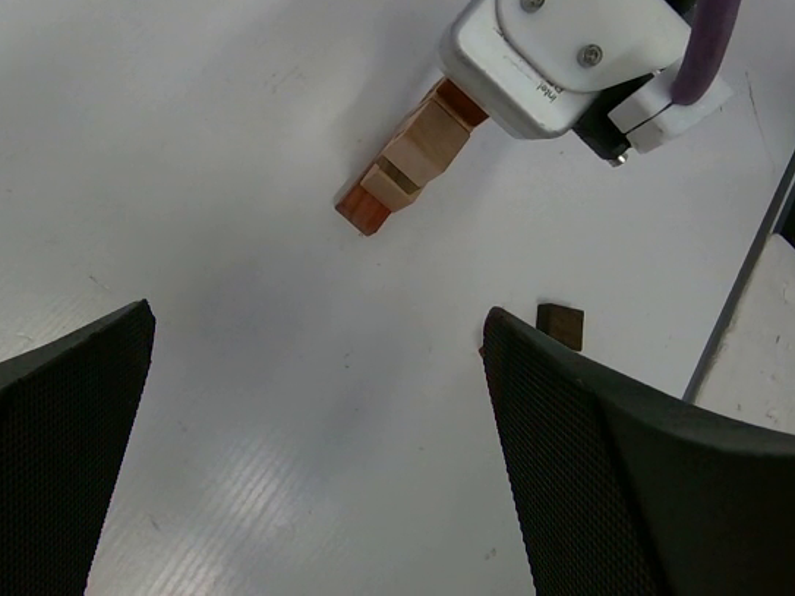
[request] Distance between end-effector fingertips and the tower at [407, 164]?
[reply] ~7.1 in.
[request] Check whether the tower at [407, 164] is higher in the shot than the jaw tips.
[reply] Yes.
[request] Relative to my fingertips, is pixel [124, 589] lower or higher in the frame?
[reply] Lower.
